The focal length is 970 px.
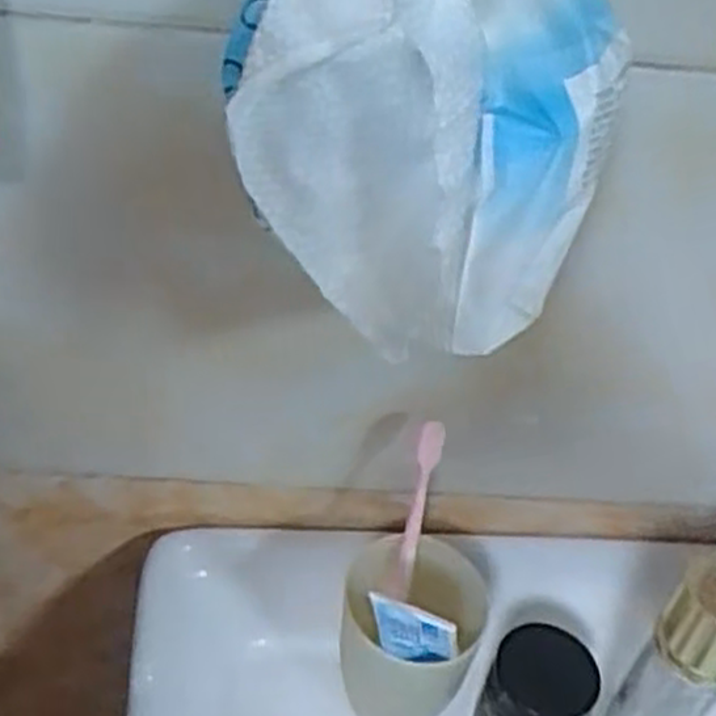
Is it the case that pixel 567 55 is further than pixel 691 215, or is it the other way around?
pixel 691 215

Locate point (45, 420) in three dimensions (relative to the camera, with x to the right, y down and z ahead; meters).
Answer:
(-0.185, 0.037, 0.568)

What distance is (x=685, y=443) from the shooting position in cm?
59.7

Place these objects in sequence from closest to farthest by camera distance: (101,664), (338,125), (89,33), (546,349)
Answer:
(338,125) < (89,33) < (546,349) < (101,664)

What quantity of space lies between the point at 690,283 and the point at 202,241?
0.250 meters

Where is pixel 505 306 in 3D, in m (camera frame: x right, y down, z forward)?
(0.051, -0.018, 0.340)

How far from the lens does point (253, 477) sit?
0.608m

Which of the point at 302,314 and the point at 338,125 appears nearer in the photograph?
the point at 338,125

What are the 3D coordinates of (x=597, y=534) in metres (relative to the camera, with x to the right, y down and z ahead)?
(0.157, 0.115, 0.669)

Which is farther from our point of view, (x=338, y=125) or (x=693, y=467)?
(x=693, y=467)

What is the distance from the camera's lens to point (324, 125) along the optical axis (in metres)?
0.298

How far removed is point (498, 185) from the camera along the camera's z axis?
32.7 cm

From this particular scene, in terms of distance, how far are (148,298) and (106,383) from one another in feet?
0.246

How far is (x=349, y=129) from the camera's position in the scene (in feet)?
0.985

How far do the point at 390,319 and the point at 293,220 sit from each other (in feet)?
0.148

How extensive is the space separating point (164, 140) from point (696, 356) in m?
0.309

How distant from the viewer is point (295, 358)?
0.540m

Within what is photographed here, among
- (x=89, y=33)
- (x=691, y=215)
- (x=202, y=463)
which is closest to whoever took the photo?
(x=89, y=33)

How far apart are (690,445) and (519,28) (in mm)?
350

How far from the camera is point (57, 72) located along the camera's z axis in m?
0.428

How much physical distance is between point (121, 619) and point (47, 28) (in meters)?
0.464

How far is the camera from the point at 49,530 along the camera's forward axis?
629 millimetres

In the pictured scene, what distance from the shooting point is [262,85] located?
28.9cm
